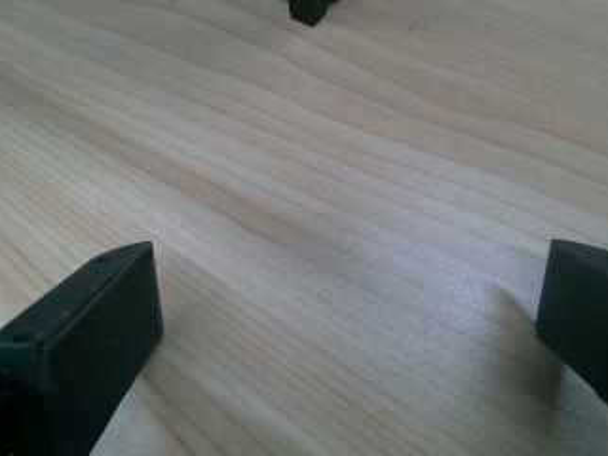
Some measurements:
Which object lies further away from the lens, the spot at (x=314, y=44) or the spot at (x=449, y=318)? The spot at (x=314, y=44).
the depth at the spot at (x=360, y=318)? A rough figure will do. 10 centimetres.
What's the camera-distance offset of the spot at (x=114, y=46) beyond the spot at (x=122, y=350)? A rough figure will do. 7 centimetres.
Distance of the spot at (x=475, y=19) from the lens? A rough figure will do. 15 centimetres.
